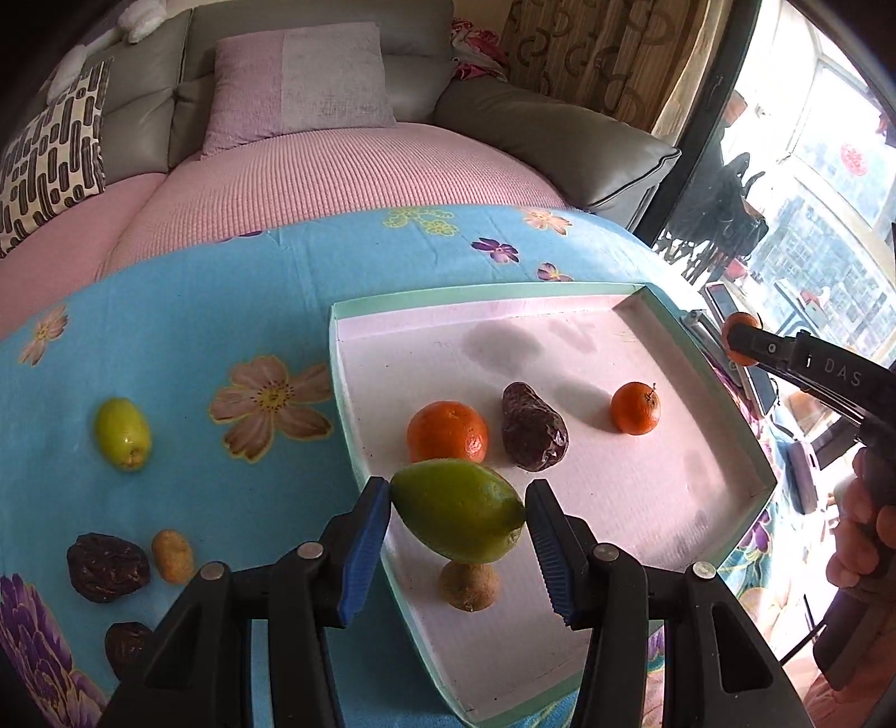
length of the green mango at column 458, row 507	49 mm
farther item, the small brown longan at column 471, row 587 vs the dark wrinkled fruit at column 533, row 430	the dark wrinkled fruit
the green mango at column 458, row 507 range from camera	108 mm
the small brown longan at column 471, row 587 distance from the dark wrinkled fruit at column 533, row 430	80 mm
